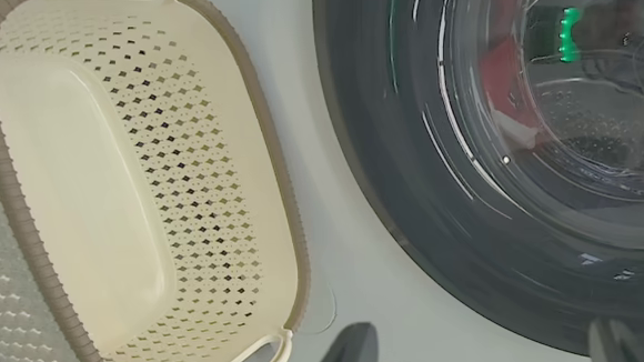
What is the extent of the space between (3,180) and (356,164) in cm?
20.7

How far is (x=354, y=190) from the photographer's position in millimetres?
478

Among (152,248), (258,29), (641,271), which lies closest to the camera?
(641,271)

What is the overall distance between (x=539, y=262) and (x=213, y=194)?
0.913 ft

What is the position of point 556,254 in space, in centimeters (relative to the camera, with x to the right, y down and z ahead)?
(18.4, 5.6, 40.8)

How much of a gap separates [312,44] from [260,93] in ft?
0.182

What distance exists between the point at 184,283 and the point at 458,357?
25.7 centimetres

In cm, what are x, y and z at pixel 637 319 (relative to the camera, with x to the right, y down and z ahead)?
(23.8, 10.2, 36.8)

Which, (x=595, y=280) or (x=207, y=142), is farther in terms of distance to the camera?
(x=207, y=142)

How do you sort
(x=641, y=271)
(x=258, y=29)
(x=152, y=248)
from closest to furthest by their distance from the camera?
(x=641, y=271), (x=258, y=29), (x=152, y=248)

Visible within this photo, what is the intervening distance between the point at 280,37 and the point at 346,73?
7.4 cm

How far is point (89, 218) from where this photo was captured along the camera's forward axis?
534 mm

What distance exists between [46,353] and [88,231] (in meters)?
0.177

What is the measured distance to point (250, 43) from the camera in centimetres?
46.3

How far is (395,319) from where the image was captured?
1.659 ft

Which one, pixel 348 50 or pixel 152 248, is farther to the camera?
pixel 152 248

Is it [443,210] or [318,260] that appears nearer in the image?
[443,210]

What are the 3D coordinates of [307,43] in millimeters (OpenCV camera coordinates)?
(-8, -101, 452)

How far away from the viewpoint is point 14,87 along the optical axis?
494mm

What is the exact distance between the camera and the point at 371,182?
421mm

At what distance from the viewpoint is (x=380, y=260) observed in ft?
1.610

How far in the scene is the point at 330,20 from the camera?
0.396 metres

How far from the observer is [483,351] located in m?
0.483
